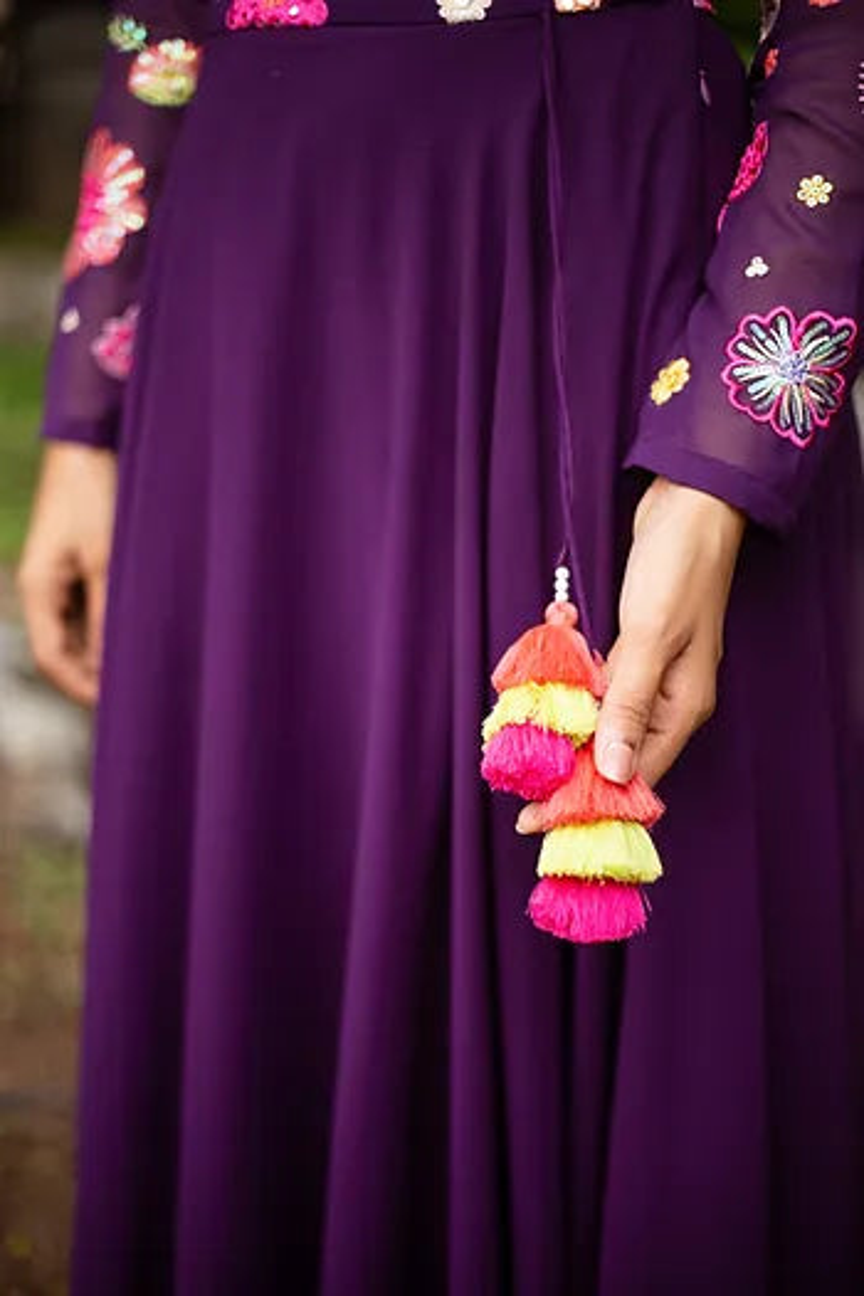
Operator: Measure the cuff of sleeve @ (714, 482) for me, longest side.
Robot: Around 0.10 m.
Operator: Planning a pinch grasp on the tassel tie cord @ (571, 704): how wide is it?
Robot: Around 0.06 m.
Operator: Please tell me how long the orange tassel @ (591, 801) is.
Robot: Around 0.08 m.
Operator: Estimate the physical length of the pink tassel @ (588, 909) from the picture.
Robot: Around 0.07 m.
